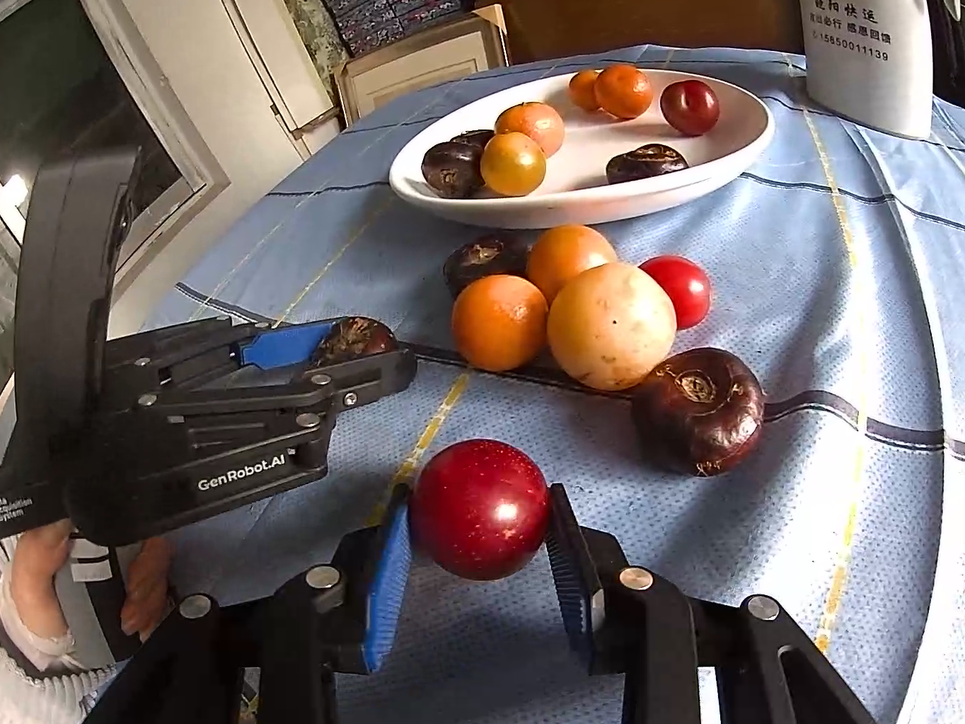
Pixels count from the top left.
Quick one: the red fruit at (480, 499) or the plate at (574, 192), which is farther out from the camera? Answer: the plate
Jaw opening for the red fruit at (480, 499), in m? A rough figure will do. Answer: about 0.04 m
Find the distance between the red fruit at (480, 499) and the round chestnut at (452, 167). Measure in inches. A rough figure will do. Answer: about 8 in
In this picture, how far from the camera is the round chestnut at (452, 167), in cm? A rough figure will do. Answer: about 23 cm
